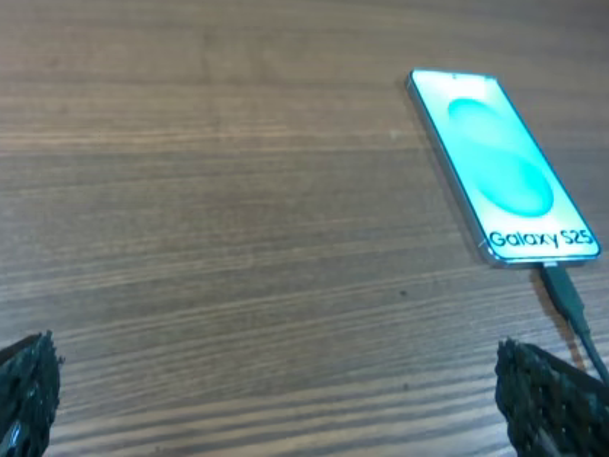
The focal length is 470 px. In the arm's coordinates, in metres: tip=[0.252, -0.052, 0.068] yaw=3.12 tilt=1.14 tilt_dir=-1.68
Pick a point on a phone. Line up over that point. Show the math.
Phone: pixel (502, 165)
Where the gripper would land: (231, 447)
Gap right in the picture: about 0.143 m
Gap up in the picture: about 0.152 m
Picture right, in the arm's axes = (cos(yaw), sin(yaw)) = (cos(3.12), sin(3.12)) = (-1.000, 0.022)
Picture up, in the arm's axes = (-sin(yaw), cos(yaw)) = (-0.022, -1.000)
Move = gap right * picture right + gap up * picture up = 0.143 * (-1.000, 0.022) + 0.152 * (-0.022, -1.000) = (-0.146, -0.149) m
Target = tip + move = (0.252, -0.052) + (-0.146, -0.149) = (0.106, -0.201) m
Length of the move = sqrt((-0.146)^2 + (-0.149)^2) = 0.209 m
Lined up already (within 0.02 m)? 0.209 >= 0.02, so no
